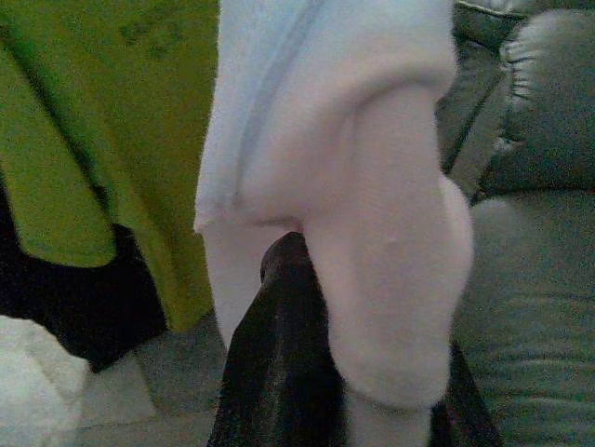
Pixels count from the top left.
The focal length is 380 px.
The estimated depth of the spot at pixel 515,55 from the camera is forty-four centimetres.
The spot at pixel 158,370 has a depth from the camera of sixty-nine centimetres.
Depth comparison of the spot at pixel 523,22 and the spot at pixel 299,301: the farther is the spot at pixel 523,22.
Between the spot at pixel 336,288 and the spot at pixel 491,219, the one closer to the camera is the spot at pixel 336,288.
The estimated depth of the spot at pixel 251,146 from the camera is six centimetres.
